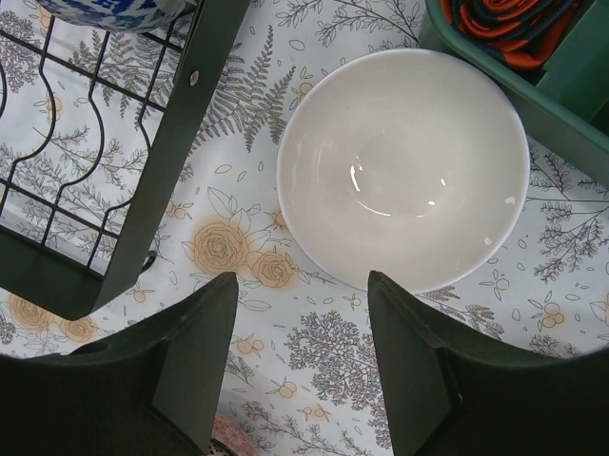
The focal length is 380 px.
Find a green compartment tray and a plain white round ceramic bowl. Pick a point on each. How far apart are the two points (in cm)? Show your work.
Green compartment tray: at (580, 95), depth ≈ 21.2 cm
Plain white round ceramic bowl: at (402, 165), depth ≈ 23.6 cm
Offset across the image ≈ 10.3 cm
Depth offset = 23.6 − 21.2 = 2.4 cm
Total distance = √(offset across the image² + depth offset²) = √(10.3² + 2.4²) = 10.6 cm
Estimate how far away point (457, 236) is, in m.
0.20
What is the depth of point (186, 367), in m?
0.09
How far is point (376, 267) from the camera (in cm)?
19.8
